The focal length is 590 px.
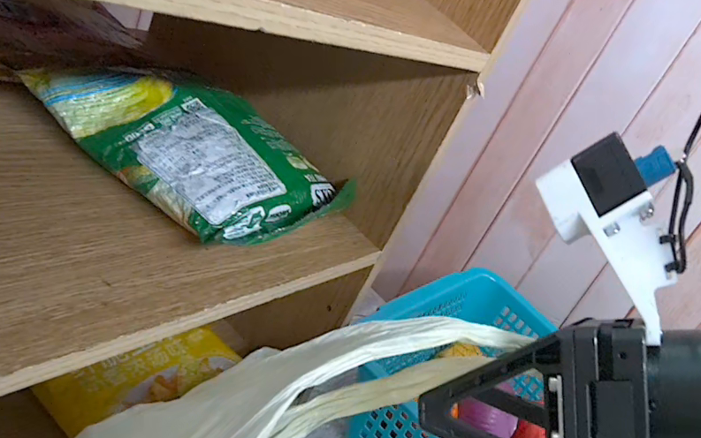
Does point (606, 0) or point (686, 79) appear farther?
point (606, 0)

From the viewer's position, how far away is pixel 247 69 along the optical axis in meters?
0.493

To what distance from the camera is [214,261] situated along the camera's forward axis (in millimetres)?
356

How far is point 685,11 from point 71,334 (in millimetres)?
564

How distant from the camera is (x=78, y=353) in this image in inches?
10.95

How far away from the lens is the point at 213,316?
33.2 cm

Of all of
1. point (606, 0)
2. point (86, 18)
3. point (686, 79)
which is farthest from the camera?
point (606, 0)

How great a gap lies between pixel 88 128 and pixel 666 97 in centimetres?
49.6

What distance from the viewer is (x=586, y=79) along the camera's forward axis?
611 mm

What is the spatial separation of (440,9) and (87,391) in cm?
31.6

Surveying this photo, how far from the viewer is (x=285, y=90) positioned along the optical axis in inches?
18.67

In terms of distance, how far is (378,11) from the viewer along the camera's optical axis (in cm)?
29.5

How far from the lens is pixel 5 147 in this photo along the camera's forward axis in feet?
1.191

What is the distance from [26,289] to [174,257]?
6.9 centimetres

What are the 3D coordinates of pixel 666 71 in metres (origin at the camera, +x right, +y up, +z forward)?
(0.319, 0.143, 0.560)

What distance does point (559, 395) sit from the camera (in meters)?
0.229

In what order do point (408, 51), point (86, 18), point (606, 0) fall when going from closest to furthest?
1. point (408, 51)
2. point (86, 18)
3. point (606, 0)

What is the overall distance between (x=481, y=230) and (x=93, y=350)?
0.501m

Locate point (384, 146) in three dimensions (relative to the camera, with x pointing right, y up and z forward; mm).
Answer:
(27, 46, 428)

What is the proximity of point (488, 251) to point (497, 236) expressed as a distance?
21 millimetres

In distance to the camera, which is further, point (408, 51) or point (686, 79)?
point (686, 79)

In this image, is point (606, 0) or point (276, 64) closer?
point (276, 64)

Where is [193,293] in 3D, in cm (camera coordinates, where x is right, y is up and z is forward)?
(-7.4, -3.7, 32.9)
